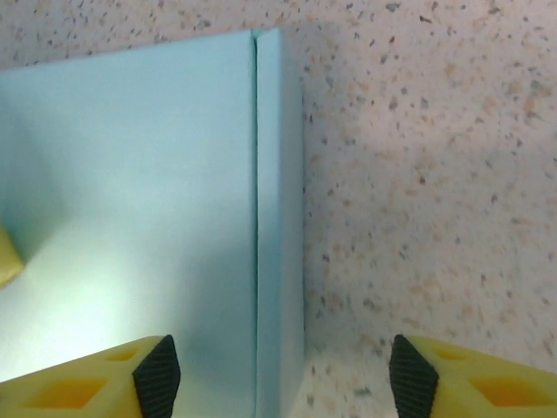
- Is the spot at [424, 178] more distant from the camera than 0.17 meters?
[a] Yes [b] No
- b
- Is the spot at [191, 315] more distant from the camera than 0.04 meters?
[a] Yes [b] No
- a
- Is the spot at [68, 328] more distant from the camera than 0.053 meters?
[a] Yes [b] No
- a
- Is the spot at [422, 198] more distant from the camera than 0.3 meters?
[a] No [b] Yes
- a
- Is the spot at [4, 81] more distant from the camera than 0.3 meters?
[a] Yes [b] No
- b
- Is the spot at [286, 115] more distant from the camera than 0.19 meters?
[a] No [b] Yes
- a
